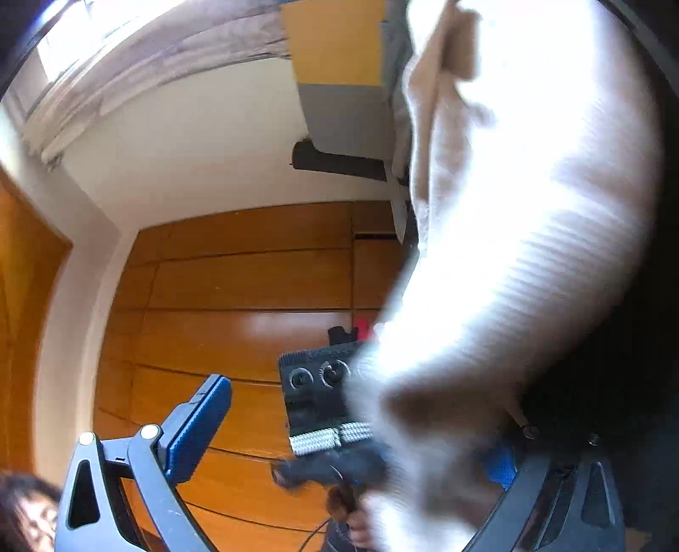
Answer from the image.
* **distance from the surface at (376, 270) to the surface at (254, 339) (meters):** 0.7
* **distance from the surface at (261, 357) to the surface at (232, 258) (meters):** 0.6
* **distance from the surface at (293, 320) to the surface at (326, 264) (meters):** 0.3
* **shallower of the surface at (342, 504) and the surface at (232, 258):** surface at (342, 504)
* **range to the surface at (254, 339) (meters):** 1.3
